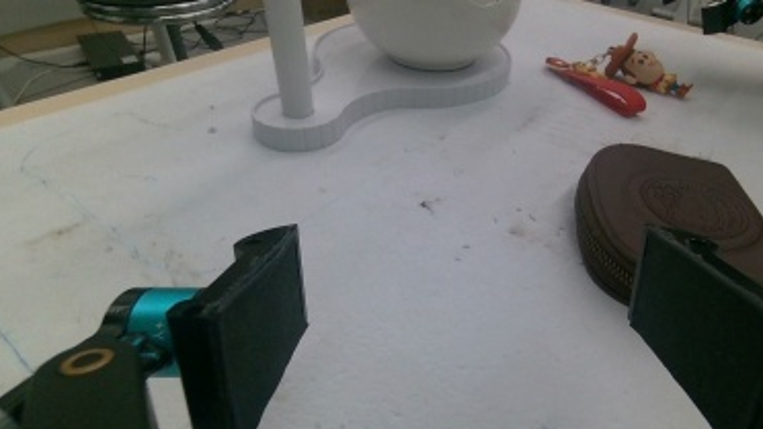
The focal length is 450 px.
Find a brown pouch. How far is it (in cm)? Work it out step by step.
Location: (645, 185)
Endpoints: (576, 227), (758, 211)
Size in pixels = √((758 − 576)² + (227 − 211)²) = 183 px
Actual size ≈ 8.6 cm
Depth = focal length × actual size / size in pixels = 450 × 8.6 / 183 = 21.1 cm
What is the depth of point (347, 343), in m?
0.174
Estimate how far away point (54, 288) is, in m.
0.184
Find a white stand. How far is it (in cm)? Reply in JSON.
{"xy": [366, 87], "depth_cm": 32.2}
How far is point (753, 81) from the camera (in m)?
0.432
